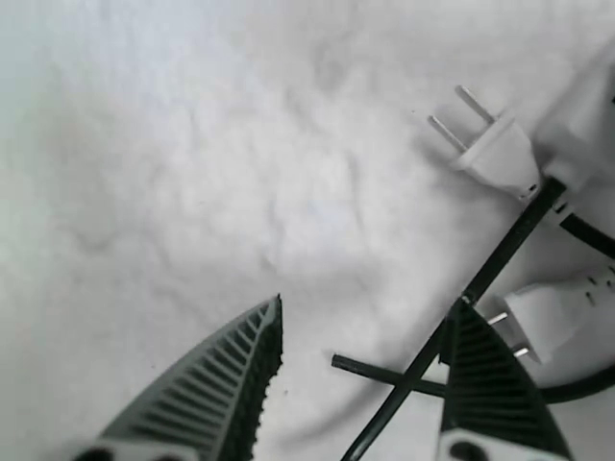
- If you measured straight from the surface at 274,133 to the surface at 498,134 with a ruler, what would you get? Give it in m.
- 0.066 metres
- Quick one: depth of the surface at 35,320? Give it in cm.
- 15.6 centimetres
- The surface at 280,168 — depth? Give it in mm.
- 139 millimetres
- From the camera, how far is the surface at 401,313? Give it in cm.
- 13.7 centimetres
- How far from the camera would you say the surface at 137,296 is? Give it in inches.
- 5.9 inches
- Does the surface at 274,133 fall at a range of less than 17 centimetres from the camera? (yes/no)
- yes
